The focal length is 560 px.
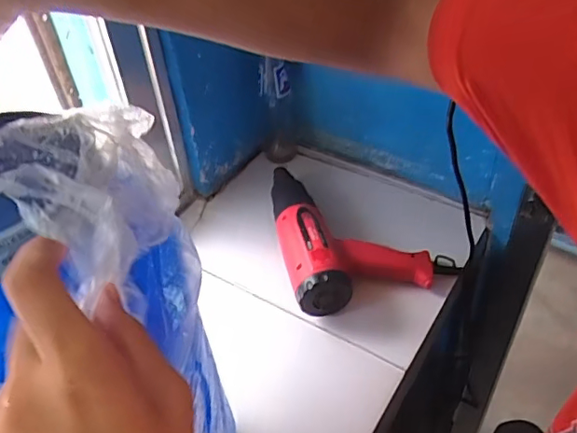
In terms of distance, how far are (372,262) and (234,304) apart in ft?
0.652

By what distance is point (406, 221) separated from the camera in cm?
94.9

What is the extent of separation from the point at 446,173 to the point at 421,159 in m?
0.047

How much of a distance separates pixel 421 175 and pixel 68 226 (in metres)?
0.712

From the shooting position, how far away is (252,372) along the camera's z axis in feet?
2.312

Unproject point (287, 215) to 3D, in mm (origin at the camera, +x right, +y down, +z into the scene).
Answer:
(-1, -2, 797)

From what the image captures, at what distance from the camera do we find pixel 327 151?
1.023m

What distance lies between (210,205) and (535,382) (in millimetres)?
1345

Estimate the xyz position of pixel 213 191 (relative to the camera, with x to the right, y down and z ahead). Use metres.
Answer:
(-0.126, -0.042, 0.956)

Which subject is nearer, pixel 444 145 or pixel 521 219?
pixel 521 219

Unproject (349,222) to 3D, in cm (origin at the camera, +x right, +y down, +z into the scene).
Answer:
(10.6, 1.1, 96.5)

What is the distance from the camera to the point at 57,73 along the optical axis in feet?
3.131

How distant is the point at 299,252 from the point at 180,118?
277 mm

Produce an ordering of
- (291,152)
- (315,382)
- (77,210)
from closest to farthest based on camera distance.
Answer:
(77,210) < (315,382) < (291,152)

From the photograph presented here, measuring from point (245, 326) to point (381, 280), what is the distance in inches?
7.68

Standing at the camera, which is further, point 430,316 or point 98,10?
point 430,316

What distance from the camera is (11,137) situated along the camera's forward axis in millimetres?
309

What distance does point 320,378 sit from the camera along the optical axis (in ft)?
2.309

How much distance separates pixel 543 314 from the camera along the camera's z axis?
75.00 inches

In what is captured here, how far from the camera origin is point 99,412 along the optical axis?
195 mm

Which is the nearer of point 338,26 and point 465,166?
point 338,26

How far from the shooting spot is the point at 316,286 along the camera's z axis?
2.283 feet

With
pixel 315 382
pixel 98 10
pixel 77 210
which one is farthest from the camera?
pixel 315 382
